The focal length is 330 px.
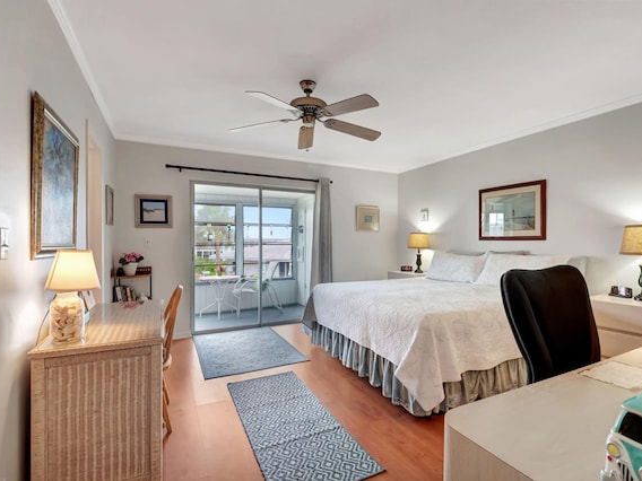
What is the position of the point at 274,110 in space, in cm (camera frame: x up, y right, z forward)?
(126, -45, 324)

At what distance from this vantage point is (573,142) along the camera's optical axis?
3.36m

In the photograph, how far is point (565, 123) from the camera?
3.41 meters

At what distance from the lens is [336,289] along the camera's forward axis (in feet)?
11.6

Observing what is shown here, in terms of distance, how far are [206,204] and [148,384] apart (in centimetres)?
336

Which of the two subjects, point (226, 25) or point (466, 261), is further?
point (466, 261)

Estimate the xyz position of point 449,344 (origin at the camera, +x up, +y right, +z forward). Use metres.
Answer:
(-0.72, 0.89, 2.27)

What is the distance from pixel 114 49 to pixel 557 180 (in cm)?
417

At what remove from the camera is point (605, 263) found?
3.13 metres

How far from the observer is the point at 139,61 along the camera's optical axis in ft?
8.01

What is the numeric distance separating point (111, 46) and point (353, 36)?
1594 mm

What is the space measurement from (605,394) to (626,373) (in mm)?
255

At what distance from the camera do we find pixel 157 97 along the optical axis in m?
3.05

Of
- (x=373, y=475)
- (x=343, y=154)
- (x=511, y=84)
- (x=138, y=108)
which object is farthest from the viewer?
(x=343, y=154)

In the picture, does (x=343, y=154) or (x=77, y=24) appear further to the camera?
(x=343, y=154)

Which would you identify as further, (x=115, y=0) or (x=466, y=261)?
(x=466, y=261)

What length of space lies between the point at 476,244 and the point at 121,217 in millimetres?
4511

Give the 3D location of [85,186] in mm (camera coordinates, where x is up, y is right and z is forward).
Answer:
(390, -1706, 2492)

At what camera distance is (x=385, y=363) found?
261cm

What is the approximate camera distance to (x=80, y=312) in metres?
1.57

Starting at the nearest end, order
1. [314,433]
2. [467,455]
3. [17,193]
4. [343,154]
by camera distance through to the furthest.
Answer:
[467,455]
[17,193]
[314,433]
[343,154]

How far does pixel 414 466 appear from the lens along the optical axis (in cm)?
186

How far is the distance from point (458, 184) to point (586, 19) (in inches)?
115
